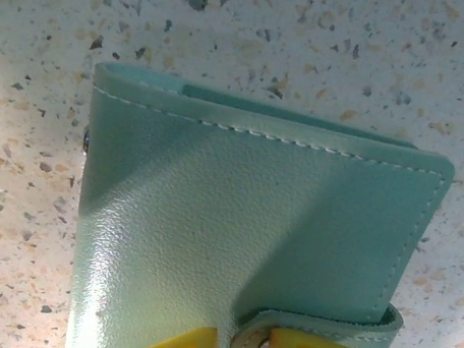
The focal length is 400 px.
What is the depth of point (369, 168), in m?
0.077
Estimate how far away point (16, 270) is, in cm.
10.7
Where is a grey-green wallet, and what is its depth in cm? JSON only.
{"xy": [239, 216], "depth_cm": 7.8}
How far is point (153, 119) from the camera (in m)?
0.070
